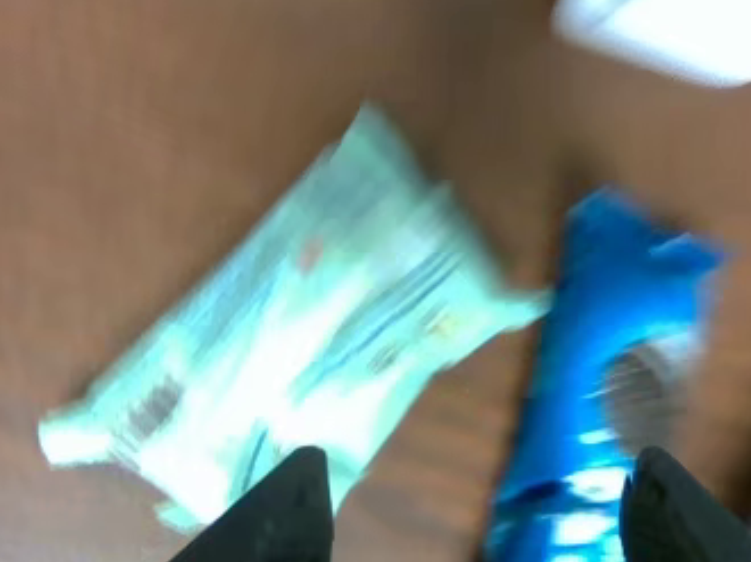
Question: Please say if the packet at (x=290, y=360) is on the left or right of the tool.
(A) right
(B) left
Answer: B

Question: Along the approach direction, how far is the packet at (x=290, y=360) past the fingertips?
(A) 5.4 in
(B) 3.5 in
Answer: B

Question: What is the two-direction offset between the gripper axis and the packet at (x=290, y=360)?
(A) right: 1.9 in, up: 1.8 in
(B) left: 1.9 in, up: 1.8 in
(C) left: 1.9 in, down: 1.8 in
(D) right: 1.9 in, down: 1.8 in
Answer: C

